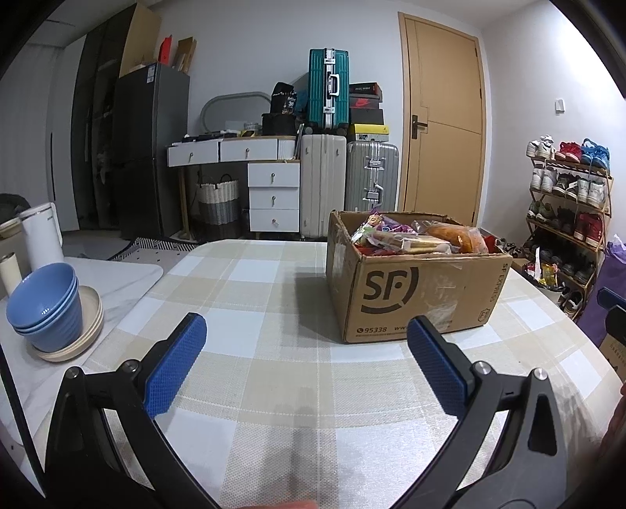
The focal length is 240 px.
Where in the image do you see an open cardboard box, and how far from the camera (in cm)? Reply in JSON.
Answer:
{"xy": [419, 290], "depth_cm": 24.7}

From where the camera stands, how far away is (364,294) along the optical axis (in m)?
0.25

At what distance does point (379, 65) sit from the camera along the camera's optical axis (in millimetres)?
1953

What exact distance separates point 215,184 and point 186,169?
1.562ft

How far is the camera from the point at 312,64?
158.6cm

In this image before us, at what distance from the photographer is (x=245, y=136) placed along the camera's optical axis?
177.0cm

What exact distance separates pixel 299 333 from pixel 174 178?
90.20 inches

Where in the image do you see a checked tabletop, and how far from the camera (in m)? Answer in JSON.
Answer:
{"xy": [274, 376], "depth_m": 0.225}

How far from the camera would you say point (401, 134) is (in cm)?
219.8

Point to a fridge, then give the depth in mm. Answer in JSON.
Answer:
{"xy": [153, 153], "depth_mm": 1725}

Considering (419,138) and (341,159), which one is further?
(419,138)

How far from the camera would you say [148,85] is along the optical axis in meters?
1.56

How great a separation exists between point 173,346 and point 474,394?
0.11m

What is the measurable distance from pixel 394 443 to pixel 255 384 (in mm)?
148

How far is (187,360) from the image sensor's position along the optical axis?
0.286 feet

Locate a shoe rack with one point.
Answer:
(567, 212)

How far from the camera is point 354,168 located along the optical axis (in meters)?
1.77

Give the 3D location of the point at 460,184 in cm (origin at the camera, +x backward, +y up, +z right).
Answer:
(-233.1, 73.2, 179.1)

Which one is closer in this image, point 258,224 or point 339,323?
point 339,323

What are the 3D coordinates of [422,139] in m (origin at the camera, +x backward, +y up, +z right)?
(-2.199, 1.156, 1.248)

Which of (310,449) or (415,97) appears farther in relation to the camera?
(415,97)
